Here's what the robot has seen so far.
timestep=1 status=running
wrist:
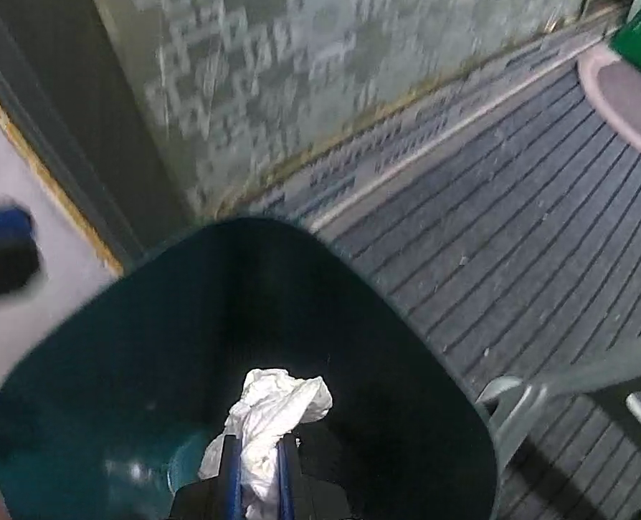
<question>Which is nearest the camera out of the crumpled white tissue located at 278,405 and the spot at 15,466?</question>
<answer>crumpled white tissue located at 278,405</answer>
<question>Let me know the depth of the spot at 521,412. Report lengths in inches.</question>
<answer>12.6</answer>
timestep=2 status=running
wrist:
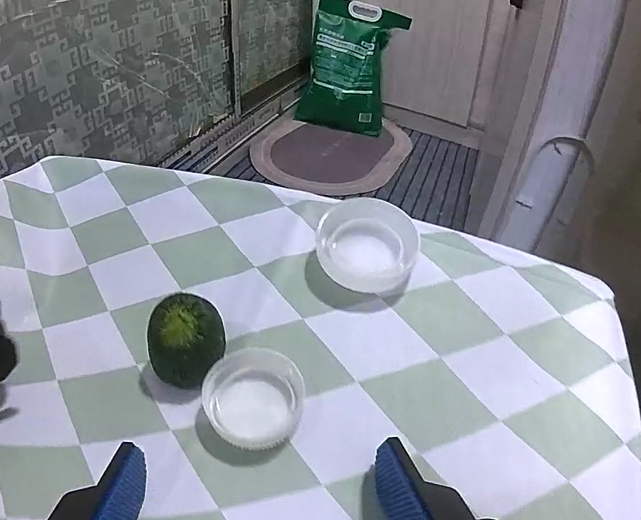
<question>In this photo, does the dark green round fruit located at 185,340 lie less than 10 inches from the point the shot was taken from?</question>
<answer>Yes</answer>
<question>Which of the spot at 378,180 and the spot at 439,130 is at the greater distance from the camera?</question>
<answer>spot at 439,130</answer>
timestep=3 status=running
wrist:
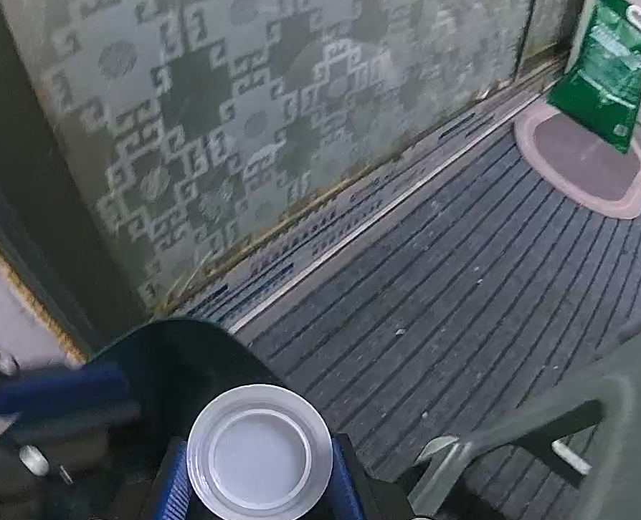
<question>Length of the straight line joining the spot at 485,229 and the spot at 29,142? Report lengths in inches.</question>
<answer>28.0</answer>
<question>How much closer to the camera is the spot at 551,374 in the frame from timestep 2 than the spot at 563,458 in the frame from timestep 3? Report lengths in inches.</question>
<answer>8.3</answer>
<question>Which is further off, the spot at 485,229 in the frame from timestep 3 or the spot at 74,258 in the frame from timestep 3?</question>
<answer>spot at 485,229 in the frame from timestep 3</answer>
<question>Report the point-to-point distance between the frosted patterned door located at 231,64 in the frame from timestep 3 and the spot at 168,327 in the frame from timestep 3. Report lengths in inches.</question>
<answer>8.6</answer>
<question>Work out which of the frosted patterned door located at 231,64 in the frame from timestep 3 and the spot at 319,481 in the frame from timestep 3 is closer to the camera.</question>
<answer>spot at 319,481 in the frame from timestep 3</answer>
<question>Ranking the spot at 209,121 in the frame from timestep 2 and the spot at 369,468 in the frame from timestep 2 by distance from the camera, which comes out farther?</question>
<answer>spot at 209,121 in the frame from timestep 2</answer>
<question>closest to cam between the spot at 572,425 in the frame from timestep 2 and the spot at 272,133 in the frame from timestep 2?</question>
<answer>spot at 572,425 in the frame from timestep 2</answer>
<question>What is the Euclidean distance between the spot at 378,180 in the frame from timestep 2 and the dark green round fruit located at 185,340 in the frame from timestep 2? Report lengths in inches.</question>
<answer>41.1</answer>
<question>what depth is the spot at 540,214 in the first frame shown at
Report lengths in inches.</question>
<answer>24.2</answer>
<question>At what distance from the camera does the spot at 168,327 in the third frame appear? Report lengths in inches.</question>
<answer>11.0</answer>
